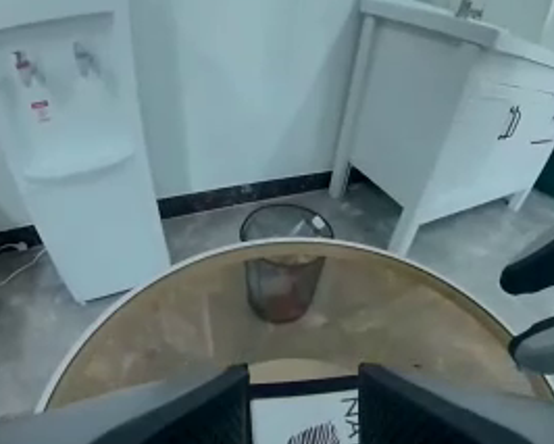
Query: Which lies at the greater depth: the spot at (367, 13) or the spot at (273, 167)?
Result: The spot at (273, 167)
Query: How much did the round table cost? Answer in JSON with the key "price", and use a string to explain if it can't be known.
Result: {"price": "can't tell from the photo"}
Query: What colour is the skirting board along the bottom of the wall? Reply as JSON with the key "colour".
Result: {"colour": "black"}
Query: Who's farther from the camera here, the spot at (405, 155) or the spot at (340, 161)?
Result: The spot at (340, 161)
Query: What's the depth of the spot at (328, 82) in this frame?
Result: 106.0 centimetres
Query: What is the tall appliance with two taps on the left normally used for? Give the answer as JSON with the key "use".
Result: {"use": "dispensing drinking water"}
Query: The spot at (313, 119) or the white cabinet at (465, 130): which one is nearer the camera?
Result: The white cabinet at (465, 130)
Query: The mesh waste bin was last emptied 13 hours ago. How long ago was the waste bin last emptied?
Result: 13 hours ago
